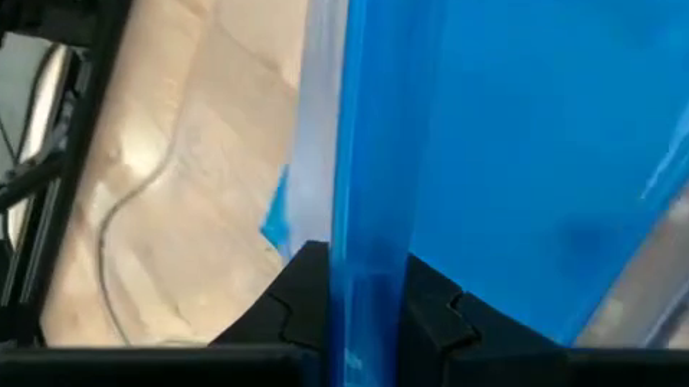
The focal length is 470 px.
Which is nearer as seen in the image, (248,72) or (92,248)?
(248,72)

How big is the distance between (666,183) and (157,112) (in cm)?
31.4

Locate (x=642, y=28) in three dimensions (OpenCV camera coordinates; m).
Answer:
(0.094, -0.053, 0.153)

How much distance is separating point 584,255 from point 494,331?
4.57 inches

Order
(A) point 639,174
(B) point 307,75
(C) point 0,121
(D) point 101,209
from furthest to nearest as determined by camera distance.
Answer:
(C) point 0,121
(D) point 101,209
(B) point 307,75
(A) point 639,174

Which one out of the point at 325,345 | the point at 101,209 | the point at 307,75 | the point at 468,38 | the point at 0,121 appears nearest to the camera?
the point at 325,345

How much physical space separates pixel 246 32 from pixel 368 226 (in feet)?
0.800

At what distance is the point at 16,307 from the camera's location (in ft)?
1.647

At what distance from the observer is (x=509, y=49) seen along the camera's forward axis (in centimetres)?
17.6

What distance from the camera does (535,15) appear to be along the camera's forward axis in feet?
0.563

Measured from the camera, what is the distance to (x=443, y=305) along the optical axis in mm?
71

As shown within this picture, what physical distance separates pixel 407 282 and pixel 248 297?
0.707ft

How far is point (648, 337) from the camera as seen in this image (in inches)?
6.18

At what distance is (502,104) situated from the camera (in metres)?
0.178

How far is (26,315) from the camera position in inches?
19.86

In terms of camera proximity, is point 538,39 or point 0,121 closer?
point 538,39

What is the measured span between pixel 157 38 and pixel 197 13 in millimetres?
54

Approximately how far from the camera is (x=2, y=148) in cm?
286.1

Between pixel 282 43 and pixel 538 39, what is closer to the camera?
pixel 538 39

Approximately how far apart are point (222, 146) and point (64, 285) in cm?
28.7

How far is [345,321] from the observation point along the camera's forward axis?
0.074 m

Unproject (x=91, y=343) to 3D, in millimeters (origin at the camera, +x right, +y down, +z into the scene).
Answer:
(-230, 136, 412)

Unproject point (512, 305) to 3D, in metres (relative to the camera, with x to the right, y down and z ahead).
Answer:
(0.060, 0.040, 0.176)
